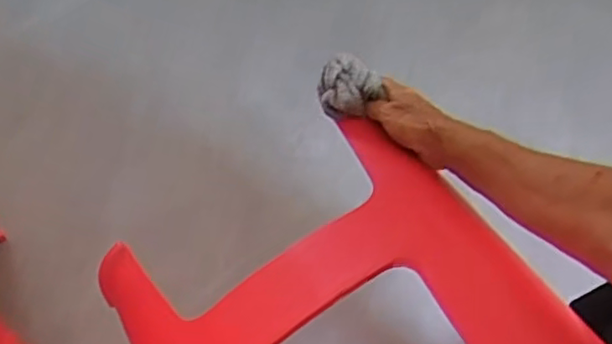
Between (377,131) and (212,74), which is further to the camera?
(212,74)

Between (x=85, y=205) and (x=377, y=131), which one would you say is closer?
(x=377, y=131)

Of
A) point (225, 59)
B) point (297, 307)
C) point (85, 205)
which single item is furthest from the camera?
point (225, 59)

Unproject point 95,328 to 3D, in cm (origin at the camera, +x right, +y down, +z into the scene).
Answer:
(-30.2, 22.5, 93.3)

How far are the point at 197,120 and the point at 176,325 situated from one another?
742 mm

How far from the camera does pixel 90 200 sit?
1.001 m

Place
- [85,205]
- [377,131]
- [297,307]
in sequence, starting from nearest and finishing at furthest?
[297,307] → [377,131] → [85,205]

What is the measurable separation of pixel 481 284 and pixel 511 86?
1180 mm

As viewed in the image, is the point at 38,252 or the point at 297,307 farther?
the point at 38,252

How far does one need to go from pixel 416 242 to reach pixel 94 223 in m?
0.650

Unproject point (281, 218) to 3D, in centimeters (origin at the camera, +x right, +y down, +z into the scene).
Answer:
(-3.9, 7.4, 103.2)

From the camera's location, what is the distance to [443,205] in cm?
54.5

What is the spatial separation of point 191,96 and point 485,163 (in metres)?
0.837

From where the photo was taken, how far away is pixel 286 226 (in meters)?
1.041

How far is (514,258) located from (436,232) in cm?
6.2

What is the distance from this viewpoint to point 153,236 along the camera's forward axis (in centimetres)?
101.2

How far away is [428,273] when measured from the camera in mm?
492

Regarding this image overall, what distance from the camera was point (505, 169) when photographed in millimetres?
504

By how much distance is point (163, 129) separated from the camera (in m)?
1.246

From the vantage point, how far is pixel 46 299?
1.035 m

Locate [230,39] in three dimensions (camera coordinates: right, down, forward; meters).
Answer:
(-0.139, -0.246, 1.200)

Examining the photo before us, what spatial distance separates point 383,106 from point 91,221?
1.899ft

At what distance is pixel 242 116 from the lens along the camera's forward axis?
1283 mm
